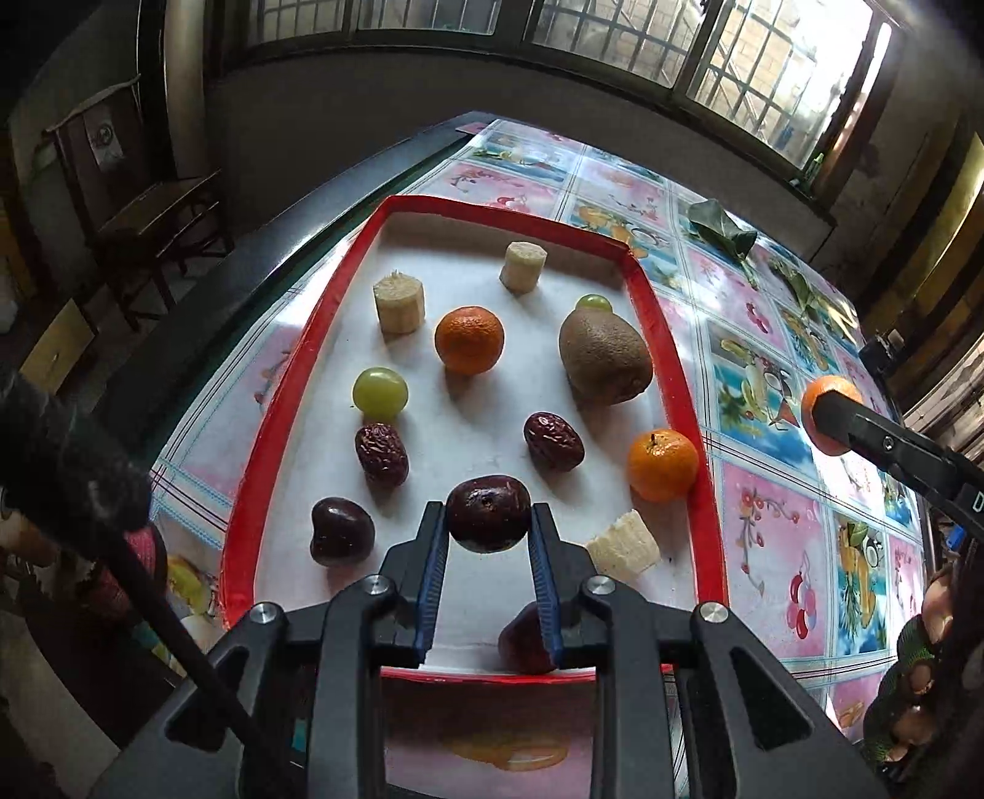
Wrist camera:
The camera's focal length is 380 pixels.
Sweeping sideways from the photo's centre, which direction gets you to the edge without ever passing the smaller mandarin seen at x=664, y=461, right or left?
left
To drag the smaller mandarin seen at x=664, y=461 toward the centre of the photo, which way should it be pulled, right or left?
left
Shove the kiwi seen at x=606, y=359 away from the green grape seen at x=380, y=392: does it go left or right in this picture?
right
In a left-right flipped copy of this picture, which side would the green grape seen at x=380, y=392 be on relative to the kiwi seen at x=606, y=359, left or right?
right
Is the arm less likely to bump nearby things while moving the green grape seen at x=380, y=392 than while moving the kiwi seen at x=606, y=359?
yes
